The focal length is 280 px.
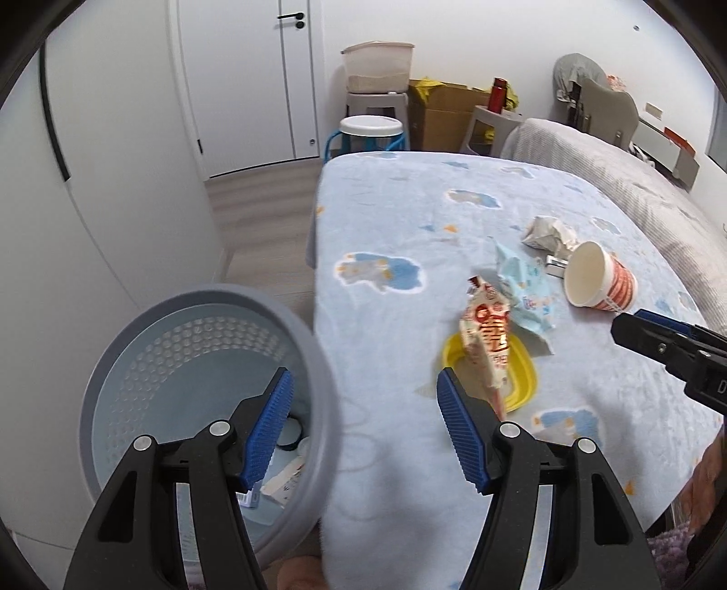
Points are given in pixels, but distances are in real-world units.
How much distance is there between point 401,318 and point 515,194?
0.348m

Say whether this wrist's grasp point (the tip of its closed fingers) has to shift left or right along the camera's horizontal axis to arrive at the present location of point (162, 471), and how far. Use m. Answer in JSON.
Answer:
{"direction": "left", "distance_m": 0.060}

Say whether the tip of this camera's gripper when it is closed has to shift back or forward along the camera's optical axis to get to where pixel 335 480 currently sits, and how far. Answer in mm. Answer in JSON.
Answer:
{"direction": "forward", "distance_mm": 24}

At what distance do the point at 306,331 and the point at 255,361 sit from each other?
0.136 meters

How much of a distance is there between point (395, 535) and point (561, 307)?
0.263 metres

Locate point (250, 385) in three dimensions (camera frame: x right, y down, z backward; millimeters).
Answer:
(-155, 102, -345)

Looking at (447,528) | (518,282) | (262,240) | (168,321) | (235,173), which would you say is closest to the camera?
(447,528)

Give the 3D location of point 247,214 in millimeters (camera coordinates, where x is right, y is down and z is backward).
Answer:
(-566, -461, -1210)

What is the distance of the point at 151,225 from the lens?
49.8 centimetres

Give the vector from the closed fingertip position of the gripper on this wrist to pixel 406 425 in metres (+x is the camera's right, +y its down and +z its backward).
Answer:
(0.029, 0.045, -0.049)

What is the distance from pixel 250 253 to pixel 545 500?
3.662 feet

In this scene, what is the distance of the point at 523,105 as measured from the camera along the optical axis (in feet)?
4.306

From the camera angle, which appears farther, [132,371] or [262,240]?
[262,240]

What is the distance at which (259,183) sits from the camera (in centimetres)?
143.7

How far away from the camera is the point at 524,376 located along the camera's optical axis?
0.190 m

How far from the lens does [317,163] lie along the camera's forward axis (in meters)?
1.584

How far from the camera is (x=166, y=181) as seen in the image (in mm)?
535

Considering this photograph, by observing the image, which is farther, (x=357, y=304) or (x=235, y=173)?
(x=235, y=173)

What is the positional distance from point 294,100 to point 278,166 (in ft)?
1.502

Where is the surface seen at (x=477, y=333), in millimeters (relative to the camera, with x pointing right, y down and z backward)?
(76, 16, -178)

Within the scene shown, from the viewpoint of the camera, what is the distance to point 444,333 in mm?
228

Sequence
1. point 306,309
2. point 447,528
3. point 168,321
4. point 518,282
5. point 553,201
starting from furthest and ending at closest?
point 306,309, point 553,201, point 168,321, point 518,282, point 447,528

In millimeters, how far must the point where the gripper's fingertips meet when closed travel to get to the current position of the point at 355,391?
71

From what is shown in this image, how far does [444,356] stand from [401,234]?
0.170m

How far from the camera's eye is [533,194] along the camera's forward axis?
1.355ft

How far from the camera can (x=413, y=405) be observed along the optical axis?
18.9 cm
